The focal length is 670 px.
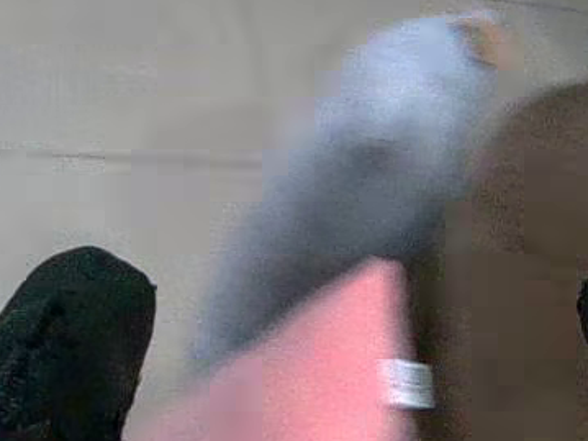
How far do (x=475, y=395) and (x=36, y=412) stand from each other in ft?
0.929

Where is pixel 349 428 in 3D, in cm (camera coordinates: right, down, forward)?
(2.9, 10.8, 34.1)

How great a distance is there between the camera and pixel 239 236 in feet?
1.844

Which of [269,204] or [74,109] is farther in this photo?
[74,109]

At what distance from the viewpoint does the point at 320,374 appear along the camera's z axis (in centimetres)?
36.9

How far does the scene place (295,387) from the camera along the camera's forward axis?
368mm

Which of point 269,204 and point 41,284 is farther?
point 269,204

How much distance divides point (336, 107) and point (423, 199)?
3.38 inches

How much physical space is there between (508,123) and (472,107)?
53 mm

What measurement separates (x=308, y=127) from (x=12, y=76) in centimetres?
64.0

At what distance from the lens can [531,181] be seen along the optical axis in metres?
0.408

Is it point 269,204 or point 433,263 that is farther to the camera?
point 269,204

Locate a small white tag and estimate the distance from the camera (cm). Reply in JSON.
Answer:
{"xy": [408, 384], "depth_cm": 36.4}

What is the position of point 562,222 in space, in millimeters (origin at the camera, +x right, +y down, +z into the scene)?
(154, 1, 375)

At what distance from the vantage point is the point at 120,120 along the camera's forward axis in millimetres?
930

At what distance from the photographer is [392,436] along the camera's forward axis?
342 mm

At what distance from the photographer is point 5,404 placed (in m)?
0.064

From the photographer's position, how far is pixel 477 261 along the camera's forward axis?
1.214 feet
